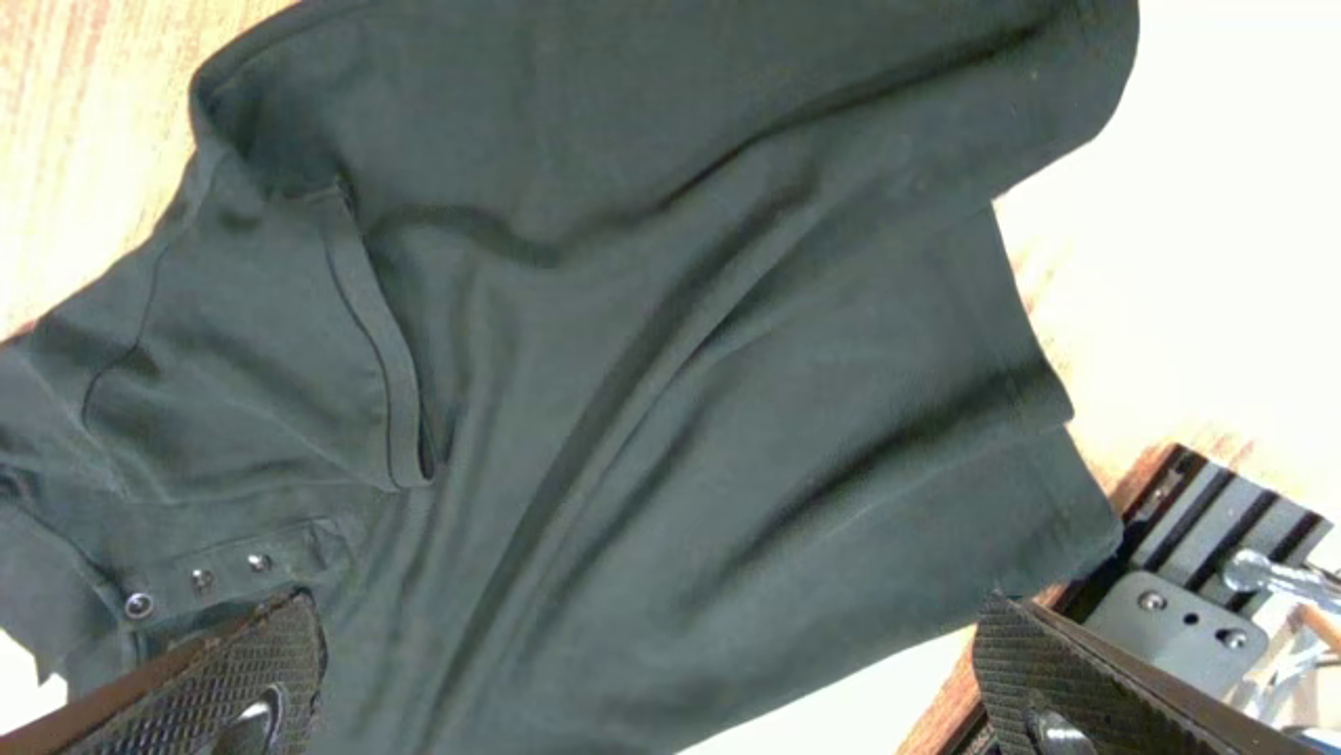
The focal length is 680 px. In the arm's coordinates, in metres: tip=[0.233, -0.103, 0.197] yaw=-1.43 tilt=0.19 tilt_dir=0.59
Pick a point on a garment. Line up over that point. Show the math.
Garment: pixel (552, 353)
Spot straight below the gripper: (707, 336)
Error right in the picture ~ -0.069 m
Error up in the picture ~ -0.010 m
Picture right, in the arm's axes = (cos(yaw), sin(yaw)) = (cos(-1.43), sin(-1.43)) = (0.140, -0.990)
Picture up, in the arm's axes = (-sin(yaw), cos(yaw)) = (0.990, 0.140)
Move = error right * picture right + error up * picture up = -0.069 * (0.140, -0.990) + (-0.010) * (0.990, 0.140) = (-0.020, 0.067) m
Goal = tip + move = (0.233, -0.103) + (-0.020, 0.067) = (0.213, -0.036) m
Distance to move = sqrt((-0.020)**2 + 0.067**2) = 0.070 m
Lined up already (within 0.02 m)? 0.070 >= 0.02, so no
